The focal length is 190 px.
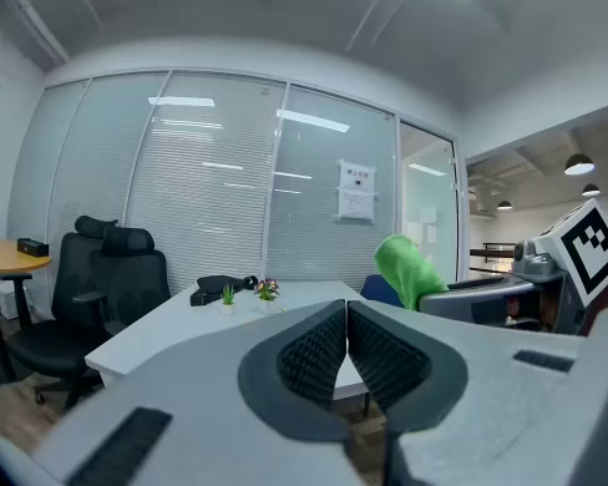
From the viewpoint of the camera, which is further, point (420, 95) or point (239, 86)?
point (420, 95)

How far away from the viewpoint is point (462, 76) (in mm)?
1392

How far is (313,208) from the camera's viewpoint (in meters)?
1.40

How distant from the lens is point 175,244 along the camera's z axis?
126.3 centimetres

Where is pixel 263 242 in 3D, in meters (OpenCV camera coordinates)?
(-0.285, -0.002, 1.343)

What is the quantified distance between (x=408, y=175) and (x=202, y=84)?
2.08 metres

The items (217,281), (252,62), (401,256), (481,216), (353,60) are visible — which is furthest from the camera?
(481,216)

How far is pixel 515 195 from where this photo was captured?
7.471 ft

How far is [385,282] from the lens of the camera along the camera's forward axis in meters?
1.28

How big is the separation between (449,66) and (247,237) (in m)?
3.42

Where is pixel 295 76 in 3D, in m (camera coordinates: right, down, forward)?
(-0.137, -1.449, 1.287)

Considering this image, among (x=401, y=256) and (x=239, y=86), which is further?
(x=239, y=86)

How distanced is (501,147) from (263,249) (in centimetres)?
257.1

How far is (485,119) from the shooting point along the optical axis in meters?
1.25

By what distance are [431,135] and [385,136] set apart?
758 millimetres

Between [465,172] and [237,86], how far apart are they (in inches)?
102.82

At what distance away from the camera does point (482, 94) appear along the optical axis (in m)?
1.19

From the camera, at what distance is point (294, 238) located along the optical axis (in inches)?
54.96

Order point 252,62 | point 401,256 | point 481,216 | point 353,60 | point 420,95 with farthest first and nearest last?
point 481,216 → point 420,95 → point 353,60 → point 252,62 → point 401,256

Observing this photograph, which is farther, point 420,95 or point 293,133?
point 420,95

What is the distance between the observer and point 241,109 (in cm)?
125.5

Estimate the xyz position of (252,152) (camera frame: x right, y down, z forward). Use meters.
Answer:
(-0.404, -0.654, 1.299)

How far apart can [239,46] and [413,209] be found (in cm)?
233.8
